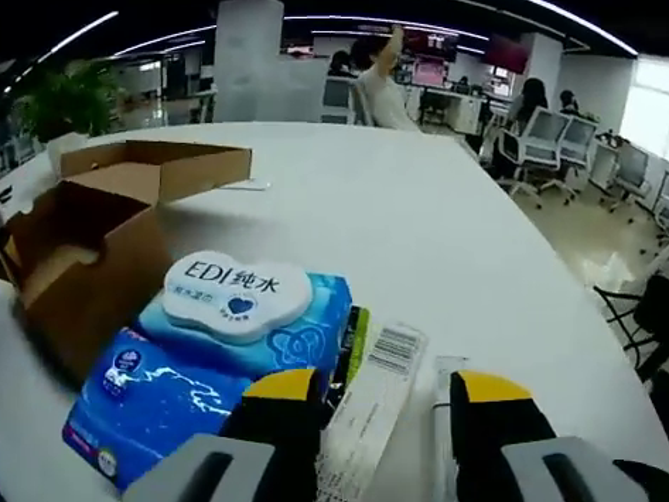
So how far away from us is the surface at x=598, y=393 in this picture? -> about 11.8 cm
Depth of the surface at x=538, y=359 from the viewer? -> about 14.7 cm
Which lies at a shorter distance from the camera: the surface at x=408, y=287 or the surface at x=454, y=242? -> the surface at x=408, y=287
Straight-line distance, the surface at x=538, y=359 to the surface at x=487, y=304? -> about 5.5 cm
